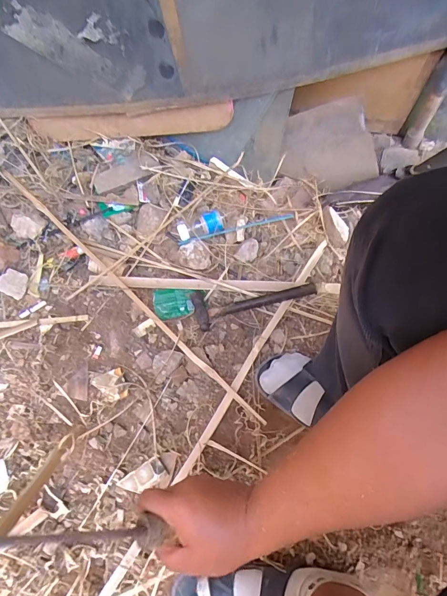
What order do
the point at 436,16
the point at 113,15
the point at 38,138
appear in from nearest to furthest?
the point at 113,15 < the point at 436,16 < the point at 38,138

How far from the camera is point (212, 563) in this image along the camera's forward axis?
1.109 feet

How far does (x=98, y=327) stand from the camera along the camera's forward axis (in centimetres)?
68.1

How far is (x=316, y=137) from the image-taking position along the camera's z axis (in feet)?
2.40

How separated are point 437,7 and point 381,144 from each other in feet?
0.81

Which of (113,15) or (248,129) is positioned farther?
(248,129)

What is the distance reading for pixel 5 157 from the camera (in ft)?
2.64

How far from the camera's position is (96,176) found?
0.78 metres

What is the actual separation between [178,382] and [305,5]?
24.46 inches

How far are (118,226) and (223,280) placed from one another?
248mm

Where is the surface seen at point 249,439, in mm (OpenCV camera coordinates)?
(44, 236, 606)

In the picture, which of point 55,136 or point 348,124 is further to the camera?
point 55,136

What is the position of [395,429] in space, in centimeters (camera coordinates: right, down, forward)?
(11.4, 8.7, 24.0)

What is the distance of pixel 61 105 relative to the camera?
0.76 meters

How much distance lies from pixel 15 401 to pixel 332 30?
845 mm

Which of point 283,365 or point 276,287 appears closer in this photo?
point 283,365

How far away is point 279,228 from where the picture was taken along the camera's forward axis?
74.8 cm

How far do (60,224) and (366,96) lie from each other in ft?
2.21

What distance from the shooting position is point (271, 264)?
0.73 m

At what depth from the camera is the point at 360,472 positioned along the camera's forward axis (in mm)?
257

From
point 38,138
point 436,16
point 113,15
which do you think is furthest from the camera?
point 38,138

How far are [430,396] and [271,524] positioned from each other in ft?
0.59

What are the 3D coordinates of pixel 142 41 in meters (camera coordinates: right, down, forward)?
(-0.134, -0.425, 0.600)
